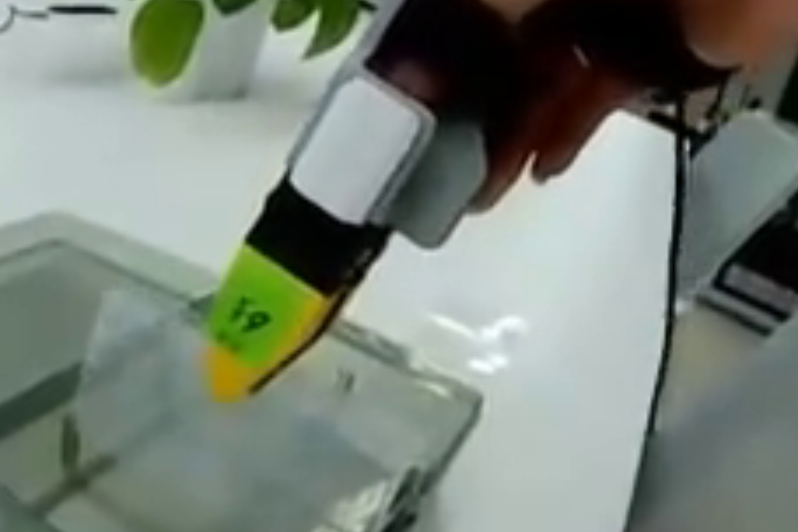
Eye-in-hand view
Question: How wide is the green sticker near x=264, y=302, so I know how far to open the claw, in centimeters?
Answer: 2.3

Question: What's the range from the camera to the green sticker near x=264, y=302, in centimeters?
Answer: 18.1

